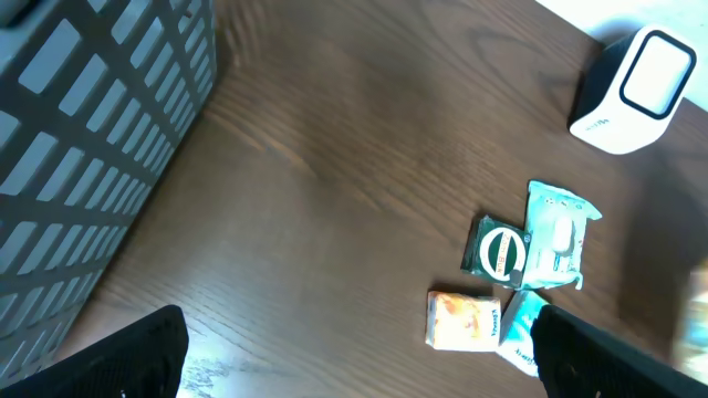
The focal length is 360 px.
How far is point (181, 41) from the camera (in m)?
0.230
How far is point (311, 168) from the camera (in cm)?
37.1
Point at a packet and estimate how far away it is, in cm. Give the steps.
Pixel: (559, 211)
Endpoints: (557, 286), (566, 190)
Apparent size = √((566 − 557)² + (286 − 190)²) = 96 px
Actual size ≈ 11.3 cm
Distance = focal length × actual size / apparent size = 360 × 11.3 / 96 = 42.4 cm
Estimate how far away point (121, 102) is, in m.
0.194
